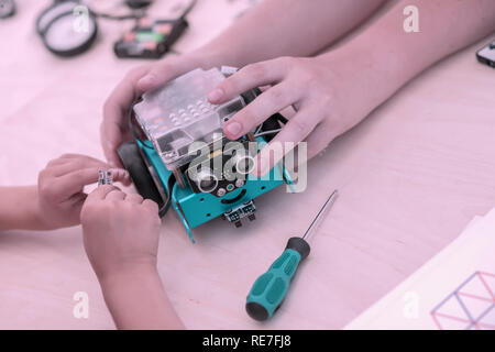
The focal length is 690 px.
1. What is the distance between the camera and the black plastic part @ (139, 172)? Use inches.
24.2 in
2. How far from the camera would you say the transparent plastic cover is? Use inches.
22.1 in
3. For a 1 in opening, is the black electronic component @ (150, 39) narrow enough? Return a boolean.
false
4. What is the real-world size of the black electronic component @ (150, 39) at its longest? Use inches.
3.5 in
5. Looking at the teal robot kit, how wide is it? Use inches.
5.3 in
